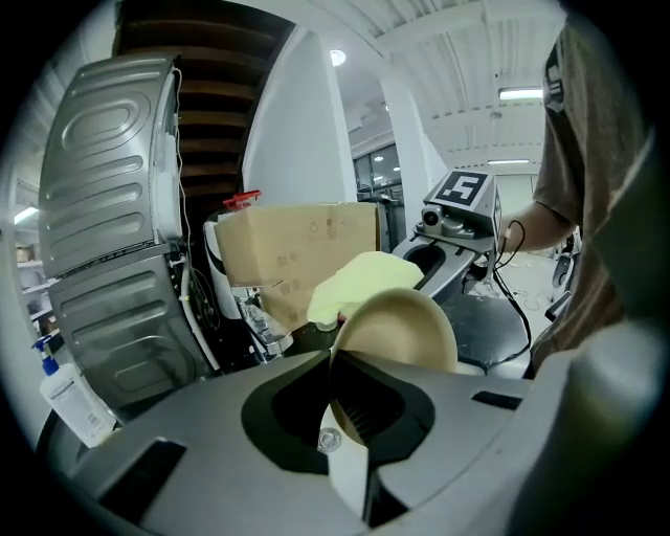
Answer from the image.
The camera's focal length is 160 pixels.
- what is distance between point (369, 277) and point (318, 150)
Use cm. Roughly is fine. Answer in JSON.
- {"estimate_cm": 97}
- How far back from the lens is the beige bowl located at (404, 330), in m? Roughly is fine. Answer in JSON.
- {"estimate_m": 0.14}
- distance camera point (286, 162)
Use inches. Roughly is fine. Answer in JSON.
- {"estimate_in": 41}
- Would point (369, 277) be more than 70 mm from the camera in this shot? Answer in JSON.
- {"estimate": true}
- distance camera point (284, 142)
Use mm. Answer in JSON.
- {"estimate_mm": 993}
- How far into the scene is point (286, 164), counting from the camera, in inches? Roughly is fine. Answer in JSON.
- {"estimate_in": 41}
